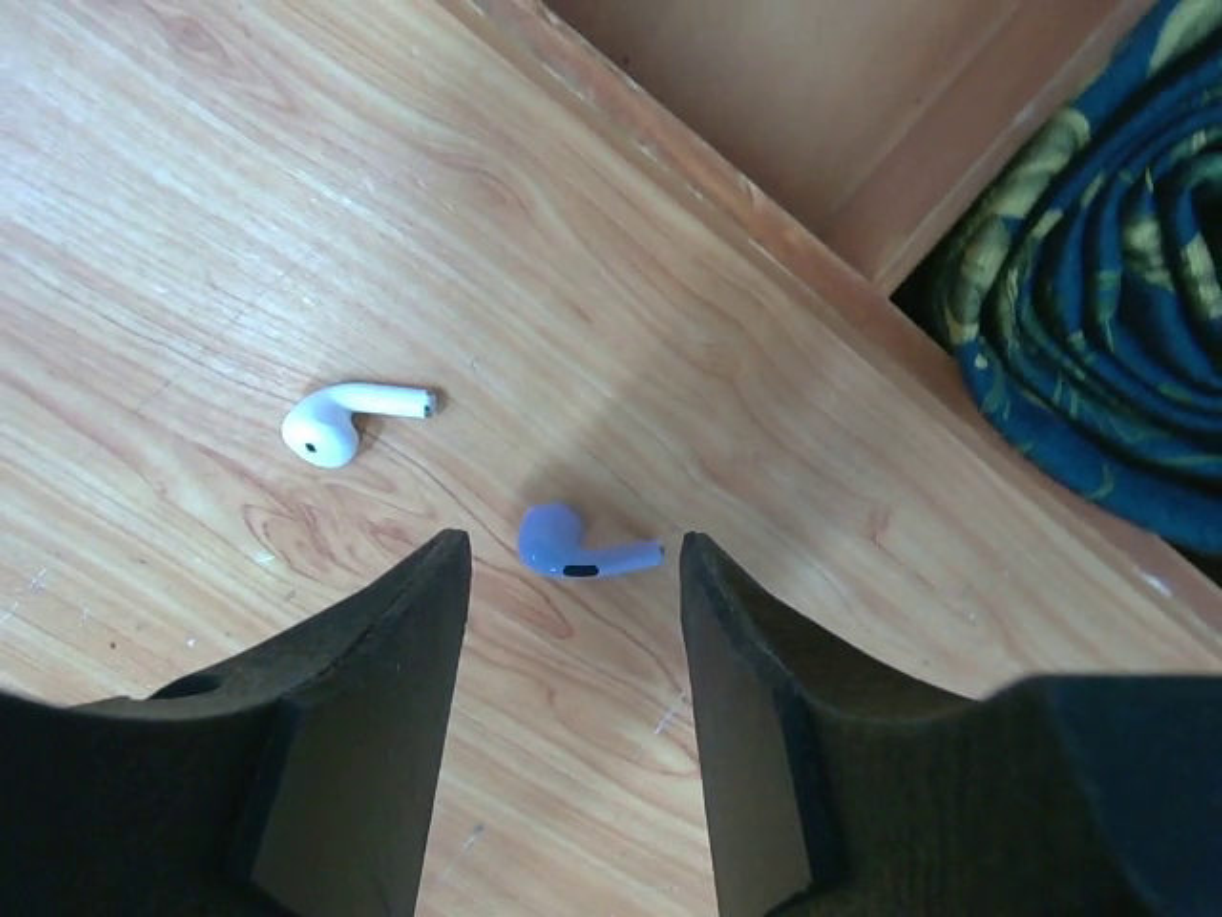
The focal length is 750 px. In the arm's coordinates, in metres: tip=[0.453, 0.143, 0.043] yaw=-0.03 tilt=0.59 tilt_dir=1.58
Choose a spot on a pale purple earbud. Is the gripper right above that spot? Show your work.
Pale purple earbud: pixel (548, 549)
Where the gripper would land: (578, 515)
Gap right in the image: about -0.006 m
Gap up in the image: about -0.005 m
Image right, in the arm's axes = (cos(yaw), sin(yaw)) = (cos(-0.03), sin(-0.03)) = (1.000, -0.030)
Image up, in the arm's axes = (-sin(yaw), cos(yaw)) = (0.030, 1.000)
Move = gap right * image right + gap up * image up = -0.006 * (1.000, -0.030) + (-0.005) * (0.030, 1.000) = (-0.006, -0.005) m
New position = tip + move = (0.453, 0.143) + (-0.006, -0.005) = (0.447, 0.138) m
Distance to move = sqrt((-0.006)^2 + (-0.005)^2) = 0.008 m
Lined up (within 0.02 m)? 0.008 < 0.02, so yes
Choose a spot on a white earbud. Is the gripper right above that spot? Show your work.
White earbud: pixel (319, 430)
Where the gripper would land: (578, 515)
Gap right in the image: about -0.054 m
Gap up in the image: about 0.021 m
Image right, in the arm's axes = (cos(yaw), sin(yaw)) = (cos(-0.03), sin(-0.03)) = (1.000, -0.030)
Image up, in the arm's axes = (-sin(yaw), cos(yaw)) = (0.030, 1.000)
Move = gap right * image right + gap up * image up = -0.054 * (1.000, -0.030) + 0.021 * (0.030, 1.000) = (-0.053, 0.023) m
New position = tip + move = (0.453, 0.143) + (-0.053, 0.023) = (0.400, 0.166) m
Distance to move = sqrt((-0.053)^2 + 0.023^2) = 0.058 m
Lined up (within 0.02 m)? 0.058 >= 0.02, so no
